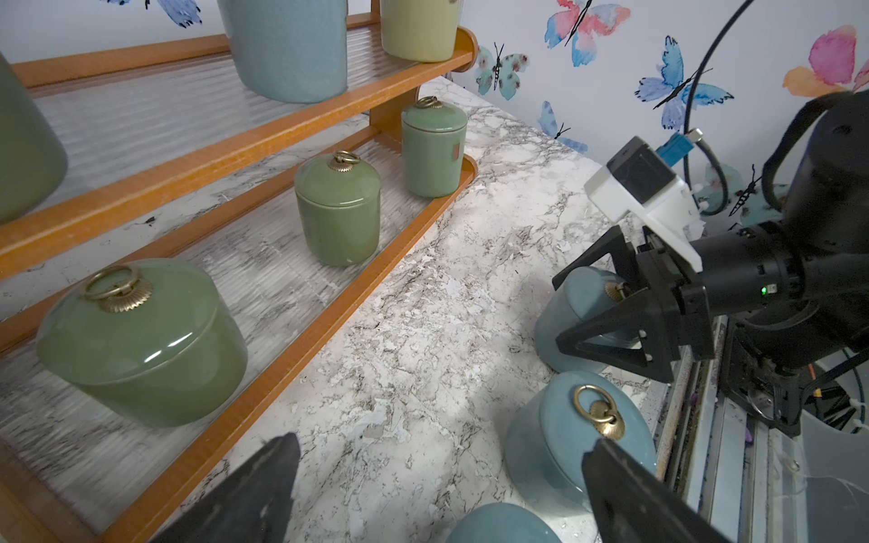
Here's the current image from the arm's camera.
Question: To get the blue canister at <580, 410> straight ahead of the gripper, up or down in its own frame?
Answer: Down

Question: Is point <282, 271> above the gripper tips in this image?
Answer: Yes

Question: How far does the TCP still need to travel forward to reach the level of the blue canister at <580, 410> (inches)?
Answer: 2.7 inches

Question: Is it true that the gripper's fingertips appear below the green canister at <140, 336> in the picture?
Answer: Yes

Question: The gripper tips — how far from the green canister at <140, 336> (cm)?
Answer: 16.3 centimeters

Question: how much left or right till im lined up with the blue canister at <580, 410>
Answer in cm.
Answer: Right by 8.6 centimeters

